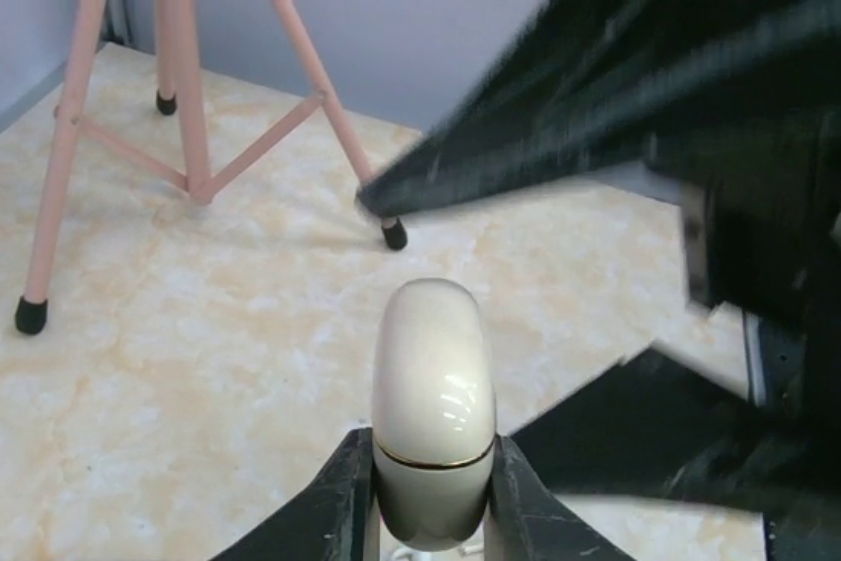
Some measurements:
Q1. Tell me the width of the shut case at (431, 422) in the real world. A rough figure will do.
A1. 0.02 m

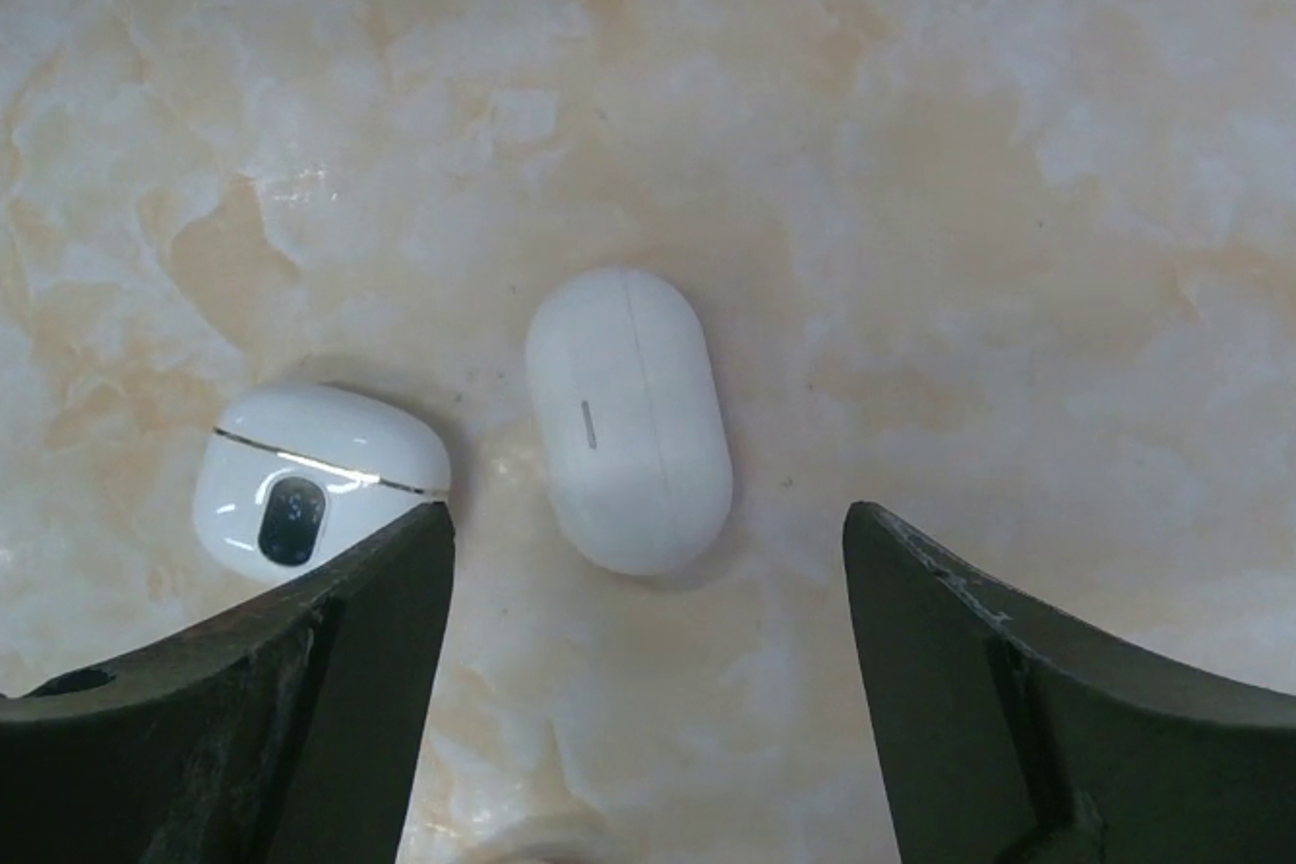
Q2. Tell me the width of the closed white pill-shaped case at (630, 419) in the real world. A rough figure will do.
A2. 0.04 m

